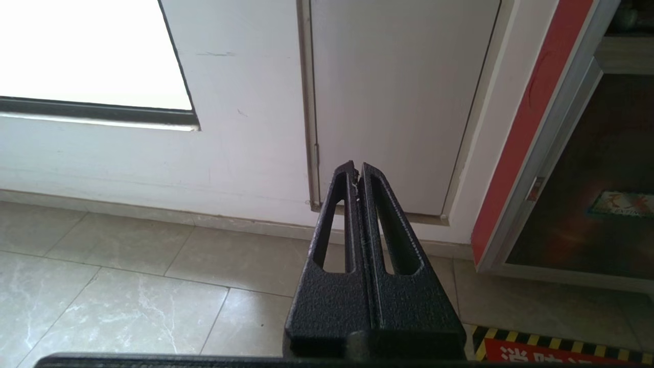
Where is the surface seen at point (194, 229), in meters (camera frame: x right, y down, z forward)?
(-0.645, 0.194, 1.596)

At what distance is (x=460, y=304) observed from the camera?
4.163 feet

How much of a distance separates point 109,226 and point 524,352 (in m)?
1.848

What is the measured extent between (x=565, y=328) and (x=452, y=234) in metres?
0.493

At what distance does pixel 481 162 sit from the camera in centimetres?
111.8

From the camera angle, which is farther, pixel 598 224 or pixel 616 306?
pixel 616 306

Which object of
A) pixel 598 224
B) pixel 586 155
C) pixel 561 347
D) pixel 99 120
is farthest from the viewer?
pixel 99 120

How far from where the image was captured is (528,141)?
2.922ft

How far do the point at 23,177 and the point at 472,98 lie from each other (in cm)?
205.8

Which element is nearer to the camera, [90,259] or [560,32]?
[560,32]

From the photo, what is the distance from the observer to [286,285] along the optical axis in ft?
4.449

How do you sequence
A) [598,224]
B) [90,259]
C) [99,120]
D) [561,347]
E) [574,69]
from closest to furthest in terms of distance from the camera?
[574,69] → [598,224] → [561,347] → [99,120] → [90,259]

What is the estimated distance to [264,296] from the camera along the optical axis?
1.320 m

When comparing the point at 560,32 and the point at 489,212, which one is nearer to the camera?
the point at 560,32

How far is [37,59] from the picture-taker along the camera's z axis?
1.261m

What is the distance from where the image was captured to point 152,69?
1.198m

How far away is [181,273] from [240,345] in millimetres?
436

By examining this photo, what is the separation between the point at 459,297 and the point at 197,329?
0.997 meters

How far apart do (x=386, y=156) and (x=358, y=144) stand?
10.9 centimetres

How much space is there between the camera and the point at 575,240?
103.1cm

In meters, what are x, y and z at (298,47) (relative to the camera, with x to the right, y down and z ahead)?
(-0.091, -0.414, 0.979)

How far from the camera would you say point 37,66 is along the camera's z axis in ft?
4.208

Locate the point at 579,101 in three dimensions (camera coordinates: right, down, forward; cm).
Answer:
(57.1, -19.9, 75.9)
